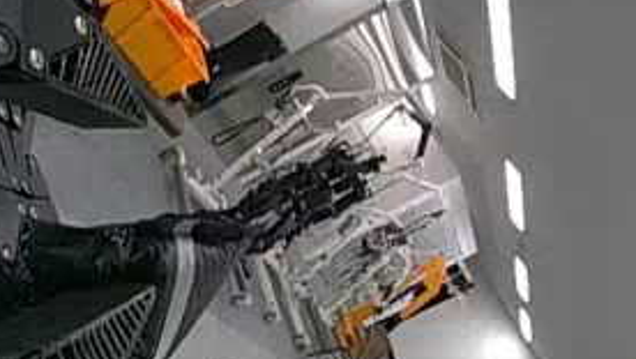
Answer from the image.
Comparing the surface at (5,304) with the surface at (579,173), the nearer to the camera is the surface at (5,304).
From the look of it, the surface at (625,14) is 2.70 meters from the camera.
Of the surface at (109,258) and the surface at (160,31), the more remote from the camera is the surface at (160,31).
The distance between the lens and the surface at (450,169) is 7.00 meters.
